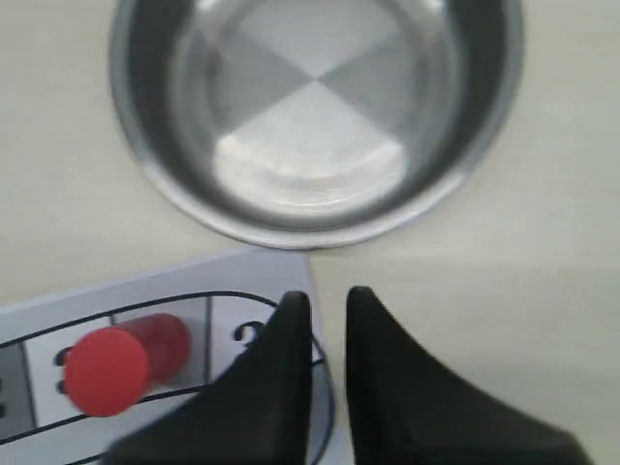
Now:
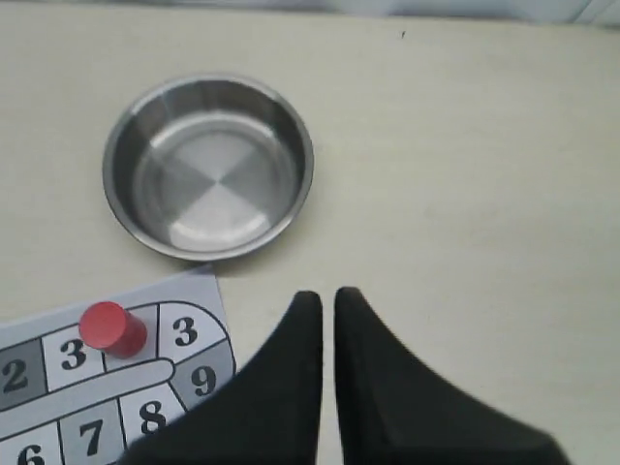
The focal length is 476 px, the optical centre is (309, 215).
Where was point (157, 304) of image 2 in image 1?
[206, 296]
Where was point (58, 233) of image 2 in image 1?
[39, 158]
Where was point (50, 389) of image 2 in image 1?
[40, 425]
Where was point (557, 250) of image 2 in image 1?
out of view
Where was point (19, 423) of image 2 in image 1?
out of view
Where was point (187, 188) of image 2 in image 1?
[259, 85]
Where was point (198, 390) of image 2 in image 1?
hidden
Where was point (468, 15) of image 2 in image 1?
out of view
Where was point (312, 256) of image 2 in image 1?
[480, 230]
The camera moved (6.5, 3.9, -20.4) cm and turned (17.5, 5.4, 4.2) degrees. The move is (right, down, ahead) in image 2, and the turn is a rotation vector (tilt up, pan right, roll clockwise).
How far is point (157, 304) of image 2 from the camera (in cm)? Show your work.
Match in image 1: (206, 296)
Lens distortion: small
With the camera's turn undone = (206, 296) rotated by (-17.5, -5.4, -4.2) degrees = (156, 474)
Parallax in y = 474 − 304 = 170 px
Pixels from centre = 474 − 215 = 259 px
Depth = (focal length × move down − pixels from centre × move ahead) / parallax = (476 × 3.9 − 259 × (-20.4)) / 170 = (1856.4 − (-5283.6)) / 170 = 7140 / 170 = 42.0 cm
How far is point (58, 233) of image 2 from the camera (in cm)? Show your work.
Match in image 1: (39, 158)
Lens distortion: small
With the camera's turn undone = (39, 158) rotated by (-17.5, -5.4, -4.2) degrees = (-28, 329)
Parallax in y = 329 − 233 = 96 px
Pixels from centre = 329 − 215 = 114 px
Depth = (focal length × move down − pixels from centre × move ahead) / parallax = (476 × 3.9 − 114 × (-20.4)) / 96 = (1856.4 − (-2325.6)) / 96 = 4182 / 96 = 43.6 cm
